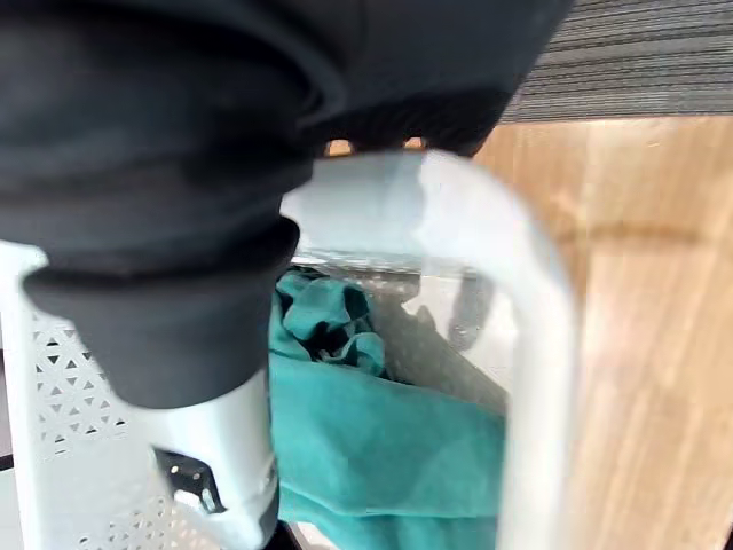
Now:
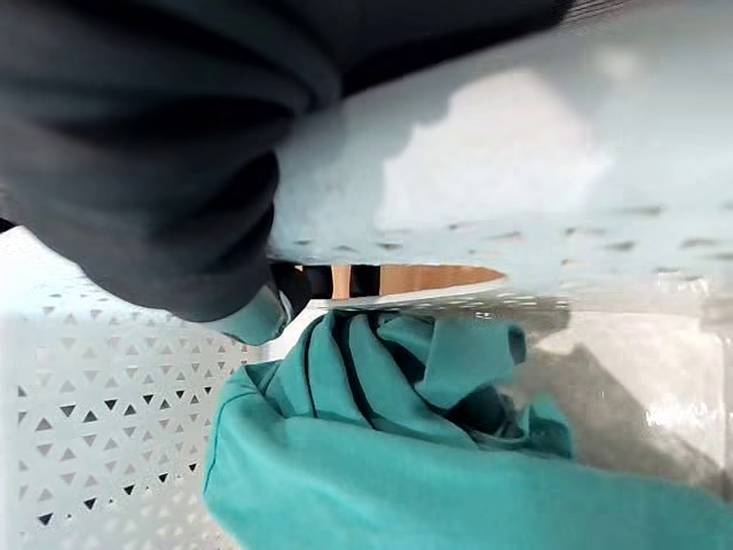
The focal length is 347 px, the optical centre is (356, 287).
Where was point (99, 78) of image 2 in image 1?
on the gripper
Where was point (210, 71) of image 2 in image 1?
on the gripper
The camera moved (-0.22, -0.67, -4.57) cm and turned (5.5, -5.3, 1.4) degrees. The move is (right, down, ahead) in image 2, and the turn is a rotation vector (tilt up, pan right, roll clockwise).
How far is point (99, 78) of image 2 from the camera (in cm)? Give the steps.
In image 1: it moves with the camera, so can't triangulate
Estimated depth ≈ 3.4 cm
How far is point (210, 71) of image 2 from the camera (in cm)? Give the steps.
In image 1: it moves with the camera, so can't triangulate
Estimated depth ≈ 3.9 cm
